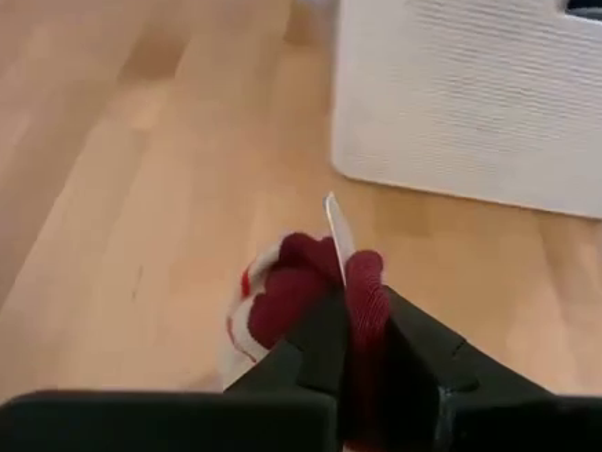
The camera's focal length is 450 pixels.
- Order point (382,302) and point (464,124) by distance to the camera: which is closest?
- Point (382,302)
- Quick one: depth of point (449,196)? Measure in centimeters.
- 37.0 centimetres
- If I drew a straight line from point (464,124) to point (565,327), how long would it be? Measure in centimeters.
- 16.0 centimetres
- Distance, point (382,302) to point (591,324)? Measure in centimeters.
- 30.2 centimetres
- I want to know how far point (318,194) is from the camera. Measure in centimeters.
- 35.4 centimetres
